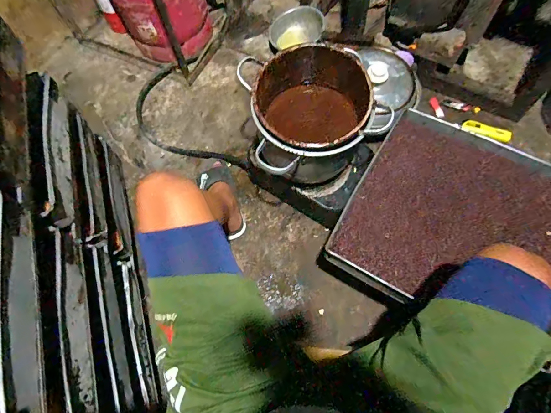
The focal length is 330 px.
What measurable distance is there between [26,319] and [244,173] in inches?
26.85

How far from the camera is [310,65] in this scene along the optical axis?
80.7cm

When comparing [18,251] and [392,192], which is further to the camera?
[392,192]

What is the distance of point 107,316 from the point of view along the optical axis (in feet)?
2.130

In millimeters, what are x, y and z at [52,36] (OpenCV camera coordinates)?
(-826, -628, 1253)

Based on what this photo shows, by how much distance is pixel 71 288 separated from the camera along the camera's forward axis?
0.562 metres

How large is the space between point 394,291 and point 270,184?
1.592 ft

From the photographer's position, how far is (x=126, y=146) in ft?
3.615

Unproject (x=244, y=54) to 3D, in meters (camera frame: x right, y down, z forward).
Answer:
(-0.121, -0.590, 1.312)

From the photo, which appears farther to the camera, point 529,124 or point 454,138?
point 529,124

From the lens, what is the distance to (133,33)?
1.211 m

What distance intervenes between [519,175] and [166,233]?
0.791 meters

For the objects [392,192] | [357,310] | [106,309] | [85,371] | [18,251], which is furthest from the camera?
[357,310]

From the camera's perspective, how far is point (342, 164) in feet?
2.999

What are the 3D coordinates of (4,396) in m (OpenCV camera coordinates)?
(-0.296, 0.208, 0.355)

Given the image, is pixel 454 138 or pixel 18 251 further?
pixel 454 138

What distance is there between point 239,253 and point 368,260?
0.366 metres

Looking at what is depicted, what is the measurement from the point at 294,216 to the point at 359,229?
0.875 feet

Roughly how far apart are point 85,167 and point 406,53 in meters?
1.028

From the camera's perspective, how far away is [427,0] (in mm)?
1095

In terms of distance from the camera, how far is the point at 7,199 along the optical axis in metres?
0.465

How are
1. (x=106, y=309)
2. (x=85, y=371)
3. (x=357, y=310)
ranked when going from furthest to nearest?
(x=357, y=310)
(x=106, y=309)
(x=85, y=371)

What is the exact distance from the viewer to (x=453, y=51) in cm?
108.8
